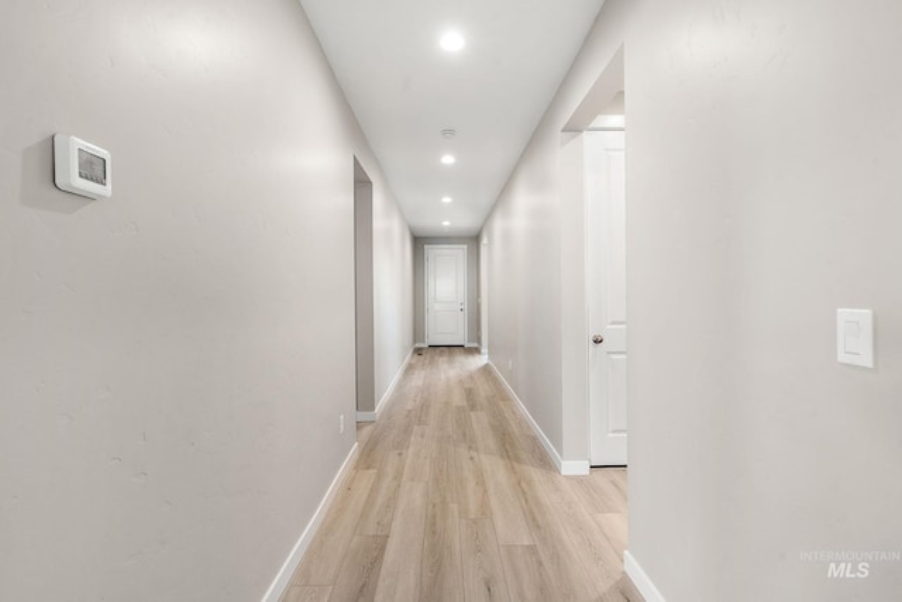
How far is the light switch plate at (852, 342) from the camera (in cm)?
77.7
